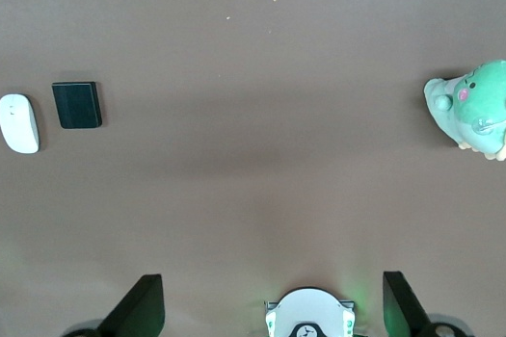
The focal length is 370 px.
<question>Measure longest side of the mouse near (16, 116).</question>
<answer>0.110 meters.</answer>
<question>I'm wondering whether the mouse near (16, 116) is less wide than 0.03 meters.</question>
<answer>No.</answer>
